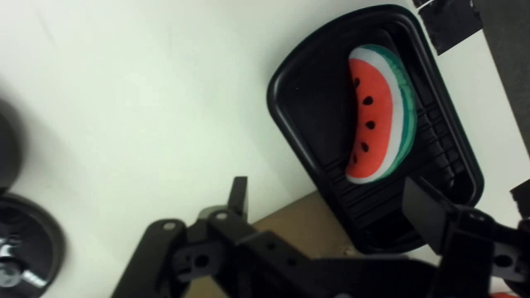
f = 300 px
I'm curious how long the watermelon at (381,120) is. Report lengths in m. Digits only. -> 0.125
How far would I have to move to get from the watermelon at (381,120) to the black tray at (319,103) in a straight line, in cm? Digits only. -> 6.1
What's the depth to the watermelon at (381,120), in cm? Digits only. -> 27.6
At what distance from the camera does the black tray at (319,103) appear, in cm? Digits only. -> 30.1
